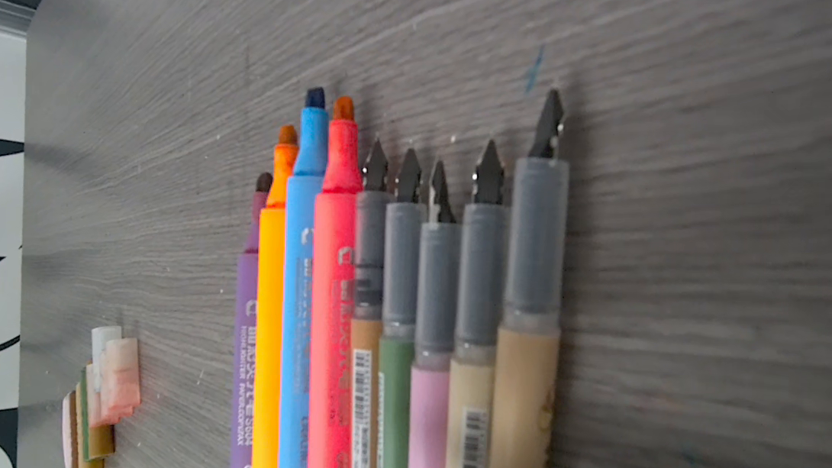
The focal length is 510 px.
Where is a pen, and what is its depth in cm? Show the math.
Position in the image: (529, 334)
Edges: (493, 395), (553, 400)
Size in the image = √((553 − 493)² + (400 − 395)²) = 60 px
True size ≈ 1.1 cm
Distance from the camera = focal length × true size / size in the image = 510 × 1.1 / 60 = 9.3 cm
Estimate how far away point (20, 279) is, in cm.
68.2
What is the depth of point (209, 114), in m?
0.23
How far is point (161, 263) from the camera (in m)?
0.27
